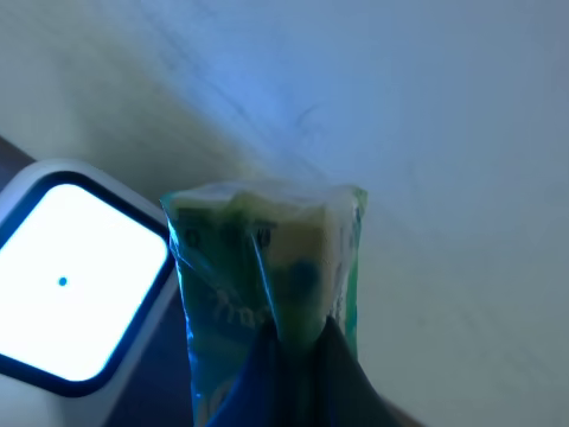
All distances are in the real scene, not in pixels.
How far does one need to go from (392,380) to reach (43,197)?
346 millimetres

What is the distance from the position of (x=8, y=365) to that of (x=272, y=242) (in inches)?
5.41

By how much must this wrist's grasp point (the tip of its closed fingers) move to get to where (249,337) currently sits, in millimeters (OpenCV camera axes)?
(-10, -1, 8)

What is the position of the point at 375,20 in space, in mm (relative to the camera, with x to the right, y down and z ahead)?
(39, -82, 162)

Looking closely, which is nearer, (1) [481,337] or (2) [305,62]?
(2) [305,62]

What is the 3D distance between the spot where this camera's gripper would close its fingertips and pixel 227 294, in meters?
0.022

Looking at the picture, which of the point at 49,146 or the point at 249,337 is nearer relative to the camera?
the point at 249,337

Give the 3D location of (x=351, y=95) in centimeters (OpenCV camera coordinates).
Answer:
(3.3, -5.7, 18.6)

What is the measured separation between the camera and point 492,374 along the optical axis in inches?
13.37

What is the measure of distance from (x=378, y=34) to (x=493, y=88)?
5.8 cm

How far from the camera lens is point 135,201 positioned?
197 millimetres

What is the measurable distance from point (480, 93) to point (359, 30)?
6.3 cm

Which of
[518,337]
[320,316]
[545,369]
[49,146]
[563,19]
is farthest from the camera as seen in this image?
[545,369]

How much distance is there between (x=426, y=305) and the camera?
28.9 centimetres

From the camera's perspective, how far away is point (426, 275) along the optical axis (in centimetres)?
26.5

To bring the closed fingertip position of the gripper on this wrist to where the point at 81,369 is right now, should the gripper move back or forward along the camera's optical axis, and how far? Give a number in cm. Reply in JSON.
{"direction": "forward", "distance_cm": 7.3}

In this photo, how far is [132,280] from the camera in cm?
18.7

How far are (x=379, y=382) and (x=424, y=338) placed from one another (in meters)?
0.099

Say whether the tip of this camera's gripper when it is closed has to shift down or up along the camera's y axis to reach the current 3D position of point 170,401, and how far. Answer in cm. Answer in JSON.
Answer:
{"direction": "down", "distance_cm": 9.0}

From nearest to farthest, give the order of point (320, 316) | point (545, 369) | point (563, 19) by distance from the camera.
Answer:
point (320, 316)
point (563, 19)
point (545, 369)

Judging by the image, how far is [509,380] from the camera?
0.340m

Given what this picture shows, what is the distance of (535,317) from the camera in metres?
0.274

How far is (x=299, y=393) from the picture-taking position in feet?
0.269

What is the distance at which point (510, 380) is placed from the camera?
34.0 cm

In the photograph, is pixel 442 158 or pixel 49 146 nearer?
pixel 442 158

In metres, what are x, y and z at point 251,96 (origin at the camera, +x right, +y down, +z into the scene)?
(-0.017, -0.060, 0.197)
